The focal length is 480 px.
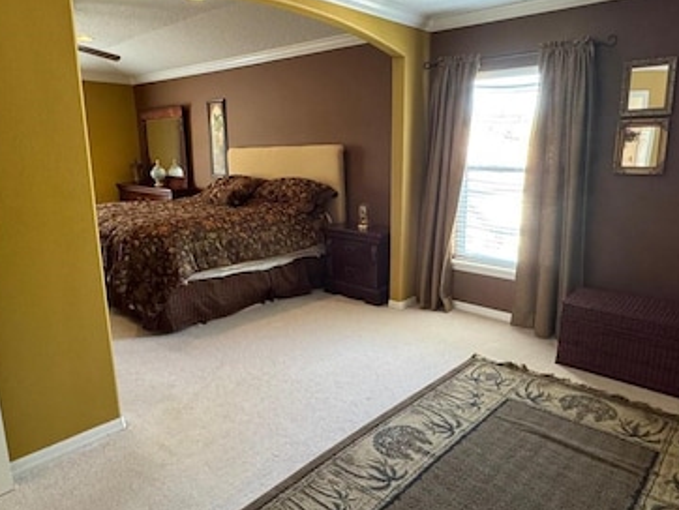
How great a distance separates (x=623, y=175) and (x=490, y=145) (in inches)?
41.4

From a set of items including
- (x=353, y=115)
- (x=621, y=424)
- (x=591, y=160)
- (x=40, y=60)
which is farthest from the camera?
(x=353, y=115)

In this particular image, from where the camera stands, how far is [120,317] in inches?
167

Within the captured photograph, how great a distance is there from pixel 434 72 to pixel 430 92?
0.17m

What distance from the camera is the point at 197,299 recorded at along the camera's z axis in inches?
155

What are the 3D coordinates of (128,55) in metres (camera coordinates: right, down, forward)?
(-2.60, -2.49, 6.04)

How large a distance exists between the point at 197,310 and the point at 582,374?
288cm

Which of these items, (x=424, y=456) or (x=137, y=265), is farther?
(x=137, y=265)

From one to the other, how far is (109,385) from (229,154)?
4.02 meters

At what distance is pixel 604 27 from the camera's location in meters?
3.09

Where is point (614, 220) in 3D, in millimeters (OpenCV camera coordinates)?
(1917, -243, 3209)

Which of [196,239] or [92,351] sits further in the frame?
[196,239]

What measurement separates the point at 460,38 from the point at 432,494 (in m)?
3.38

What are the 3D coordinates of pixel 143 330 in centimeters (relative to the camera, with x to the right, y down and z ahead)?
(-155, 60, 391)

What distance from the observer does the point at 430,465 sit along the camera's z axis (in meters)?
2.16

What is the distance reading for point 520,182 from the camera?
371cm

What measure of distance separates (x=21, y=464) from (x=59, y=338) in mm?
569

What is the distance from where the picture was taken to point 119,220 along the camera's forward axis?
444 centimetres

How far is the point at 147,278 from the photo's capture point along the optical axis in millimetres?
3805

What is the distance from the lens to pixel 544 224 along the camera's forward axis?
3406mm

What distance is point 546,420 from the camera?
8.11ft

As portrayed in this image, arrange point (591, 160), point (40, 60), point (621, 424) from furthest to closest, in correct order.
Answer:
point (591, 160), point (621, 424), point (40, 60)

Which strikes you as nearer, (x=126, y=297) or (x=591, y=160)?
(x=591, y=160)
